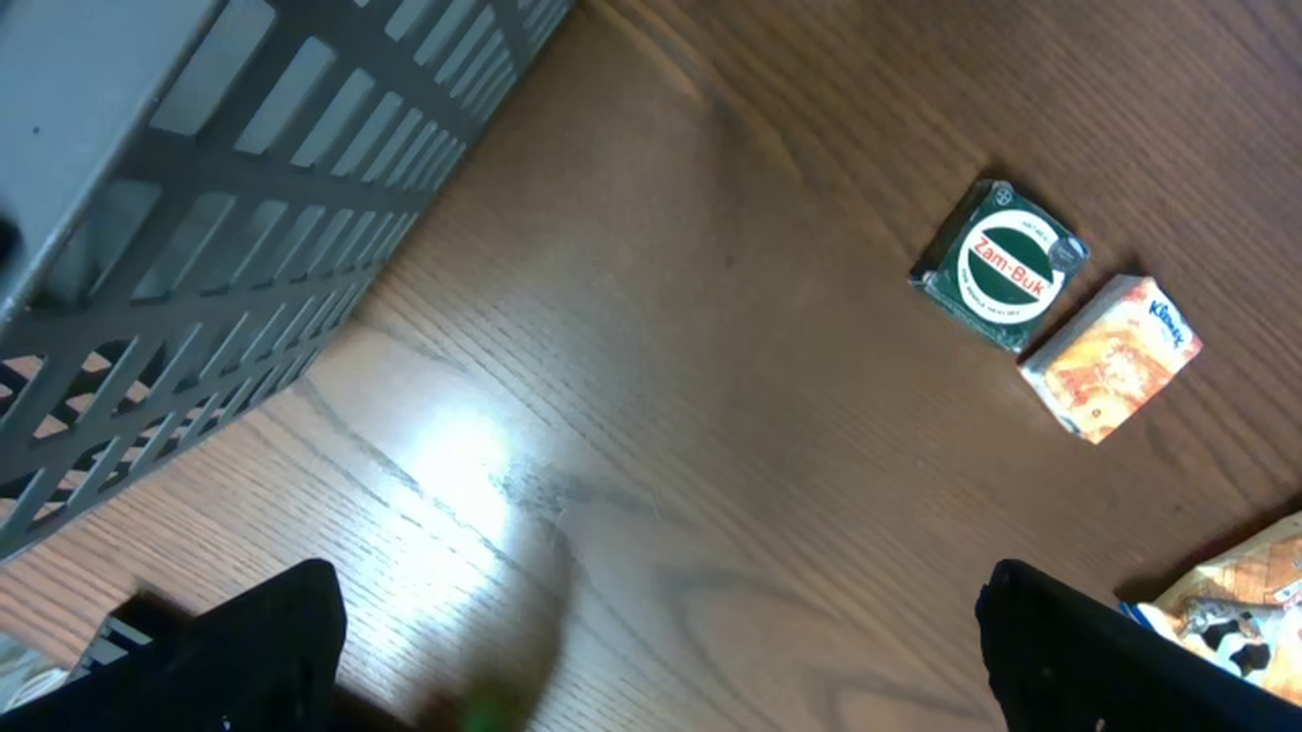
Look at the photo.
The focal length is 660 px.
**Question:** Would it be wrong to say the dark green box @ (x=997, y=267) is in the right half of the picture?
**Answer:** No

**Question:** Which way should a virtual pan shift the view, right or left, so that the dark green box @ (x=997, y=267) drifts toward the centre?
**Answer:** Right

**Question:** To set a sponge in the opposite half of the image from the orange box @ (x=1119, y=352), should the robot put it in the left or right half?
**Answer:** Left

